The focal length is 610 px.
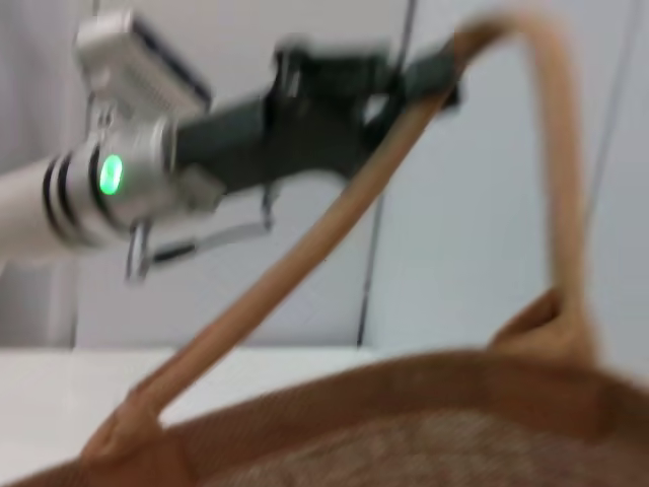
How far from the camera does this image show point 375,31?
2.620ft

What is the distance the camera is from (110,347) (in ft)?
2.52

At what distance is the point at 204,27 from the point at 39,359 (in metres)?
0.43

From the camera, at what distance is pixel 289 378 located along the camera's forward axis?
0.74 m

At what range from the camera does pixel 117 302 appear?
2.500 ft

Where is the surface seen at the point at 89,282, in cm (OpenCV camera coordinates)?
(-29.2, 4.6, 74.8)

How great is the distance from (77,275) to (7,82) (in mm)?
237

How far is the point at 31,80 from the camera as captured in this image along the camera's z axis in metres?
0.72

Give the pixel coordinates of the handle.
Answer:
[335,213]

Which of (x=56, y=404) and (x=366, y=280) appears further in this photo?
(x=366, y=280)

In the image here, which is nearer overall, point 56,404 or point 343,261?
point 56,404

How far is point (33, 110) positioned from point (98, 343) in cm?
28.9

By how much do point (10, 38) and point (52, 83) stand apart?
0.06 metres

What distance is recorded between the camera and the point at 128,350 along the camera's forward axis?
0.77 meters

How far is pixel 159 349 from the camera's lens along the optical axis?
77.9 cm

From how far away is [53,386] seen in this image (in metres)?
0.64

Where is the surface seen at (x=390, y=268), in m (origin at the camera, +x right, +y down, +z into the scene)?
(0.082, 0.032, 0.839)
